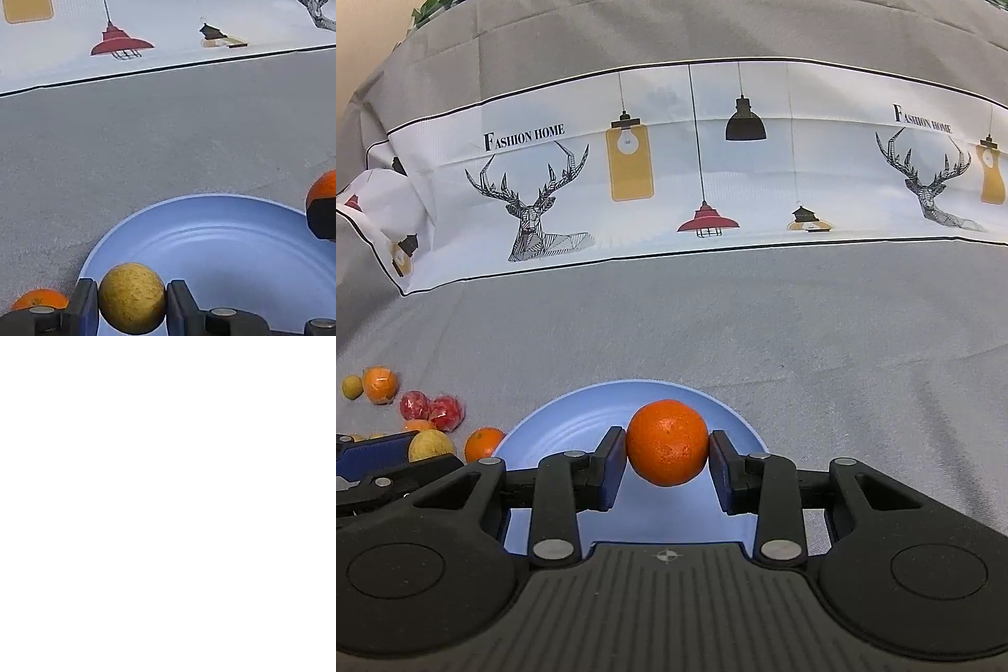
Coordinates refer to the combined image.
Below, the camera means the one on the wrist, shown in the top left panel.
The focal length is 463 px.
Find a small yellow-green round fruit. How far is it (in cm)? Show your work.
Pixel: (132, 297)
Edges: (131, 262), (131, 335)
Apparent size = 335 - 262 = 73 px
Physical size ≈ 2.4 cm
Distance from the camera = focal length × physical size / apparent size = 463 × 2.4 / 73 = 15.2 cm
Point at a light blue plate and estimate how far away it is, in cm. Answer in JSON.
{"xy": [273, 235], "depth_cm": 31.7}
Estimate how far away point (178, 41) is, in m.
0.575
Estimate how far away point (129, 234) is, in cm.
29.5
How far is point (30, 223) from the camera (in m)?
0.322
